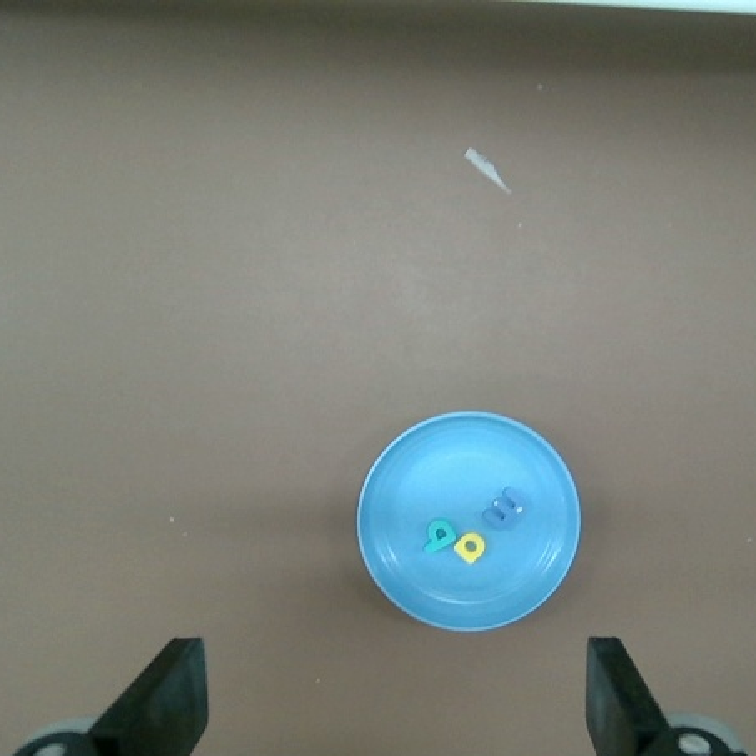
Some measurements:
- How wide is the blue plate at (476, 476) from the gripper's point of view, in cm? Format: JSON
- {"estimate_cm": 19.7}
